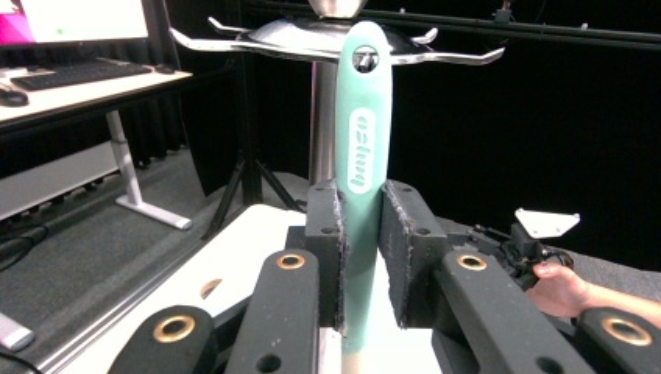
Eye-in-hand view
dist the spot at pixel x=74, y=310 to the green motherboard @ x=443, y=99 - Not in frame.
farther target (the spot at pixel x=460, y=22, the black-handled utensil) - No black-handled utensil visible.
